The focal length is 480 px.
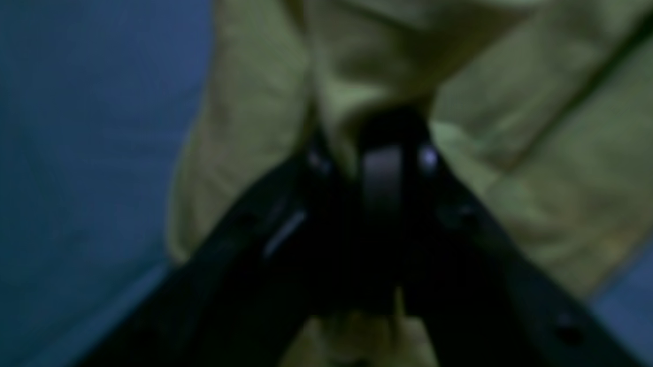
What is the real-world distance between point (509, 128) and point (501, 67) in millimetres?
27

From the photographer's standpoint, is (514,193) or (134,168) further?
(134,168)

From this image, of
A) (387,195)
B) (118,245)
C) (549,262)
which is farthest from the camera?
(118,245)

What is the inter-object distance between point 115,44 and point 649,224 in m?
0.267

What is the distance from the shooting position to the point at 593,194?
0.571ft

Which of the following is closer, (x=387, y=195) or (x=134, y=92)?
(x=387, y=195)

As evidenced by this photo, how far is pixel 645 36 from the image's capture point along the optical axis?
18.2cm

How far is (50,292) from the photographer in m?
0.260

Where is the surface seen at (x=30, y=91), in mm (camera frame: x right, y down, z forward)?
(-163, -51, 282)

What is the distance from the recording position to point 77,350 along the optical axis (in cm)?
25.1

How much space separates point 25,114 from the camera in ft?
0.921

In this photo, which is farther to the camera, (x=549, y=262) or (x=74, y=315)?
(x=74, y=315)

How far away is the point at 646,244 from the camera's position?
0.553 feet

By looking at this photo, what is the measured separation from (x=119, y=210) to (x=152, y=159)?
0.031 meters

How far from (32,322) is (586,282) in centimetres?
26.7

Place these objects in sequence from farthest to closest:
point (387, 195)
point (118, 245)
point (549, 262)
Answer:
point (118, 245)
point (549, 262)
point (387, 195)

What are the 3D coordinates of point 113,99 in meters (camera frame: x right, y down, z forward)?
(-0.111, -0.044, 0.263)

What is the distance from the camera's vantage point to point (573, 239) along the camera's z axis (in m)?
0.174

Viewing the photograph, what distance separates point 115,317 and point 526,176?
205 mm

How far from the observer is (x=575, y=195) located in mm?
177

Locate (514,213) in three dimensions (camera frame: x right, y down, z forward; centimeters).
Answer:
(7.4, 1.2, 18.3)

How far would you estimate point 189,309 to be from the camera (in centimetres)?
6.7

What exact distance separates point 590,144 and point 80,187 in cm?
24.6
